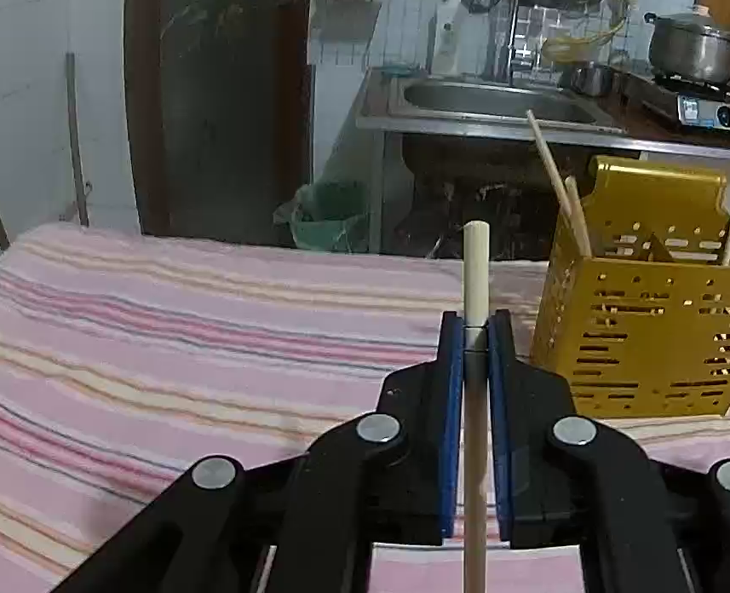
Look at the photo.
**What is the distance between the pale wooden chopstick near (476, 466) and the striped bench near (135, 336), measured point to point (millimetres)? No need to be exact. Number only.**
351

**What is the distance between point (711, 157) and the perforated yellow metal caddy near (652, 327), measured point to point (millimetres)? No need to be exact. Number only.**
1002

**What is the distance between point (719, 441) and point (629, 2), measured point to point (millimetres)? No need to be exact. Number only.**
1443

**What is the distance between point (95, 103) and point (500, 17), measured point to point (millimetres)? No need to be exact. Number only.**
1366

